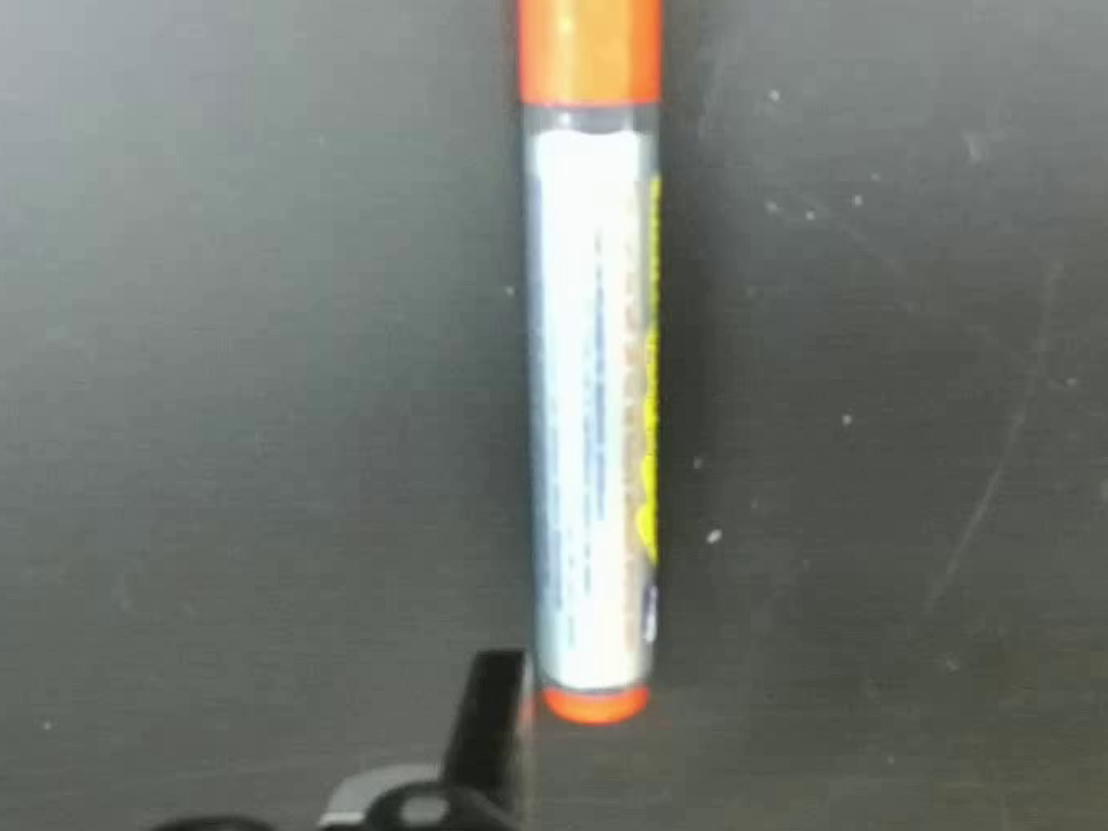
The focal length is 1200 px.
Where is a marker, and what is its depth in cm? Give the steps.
Location: (593, 415)
Edges: (527, 348), (656, 348)
Size in pixels = 656 - 527 = 129 px
True size: about 1.8 cm
Depth = focal length * true size / size in pixels = 1200 * 1.8 / 129 = 16.7 cm
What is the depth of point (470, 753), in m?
0.129
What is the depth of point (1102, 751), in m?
0.214
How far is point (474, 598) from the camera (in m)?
0.200
